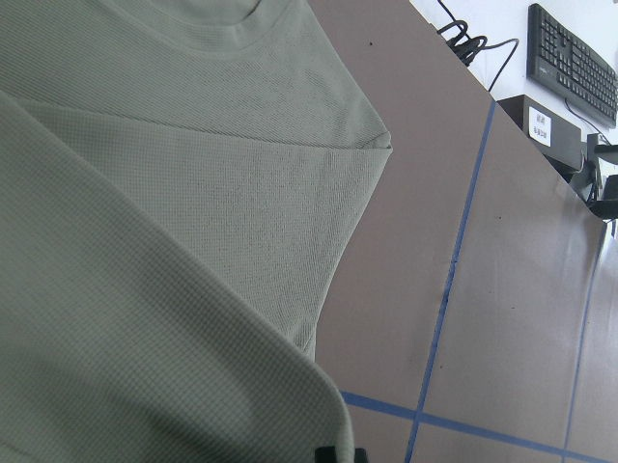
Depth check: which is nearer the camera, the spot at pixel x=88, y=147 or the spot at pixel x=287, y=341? the spot at pixel x=287, y=341
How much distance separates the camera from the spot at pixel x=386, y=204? ~0.451m
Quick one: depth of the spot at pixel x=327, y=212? ~0.398m
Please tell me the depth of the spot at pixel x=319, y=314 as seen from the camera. ~0.378m
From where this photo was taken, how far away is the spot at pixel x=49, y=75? ~0.263m
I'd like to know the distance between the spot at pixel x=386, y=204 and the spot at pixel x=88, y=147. ~0.277m
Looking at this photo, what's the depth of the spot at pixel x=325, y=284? ~0.388m
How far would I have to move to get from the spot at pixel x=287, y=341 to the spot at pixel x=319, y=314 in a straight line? ~0.197m
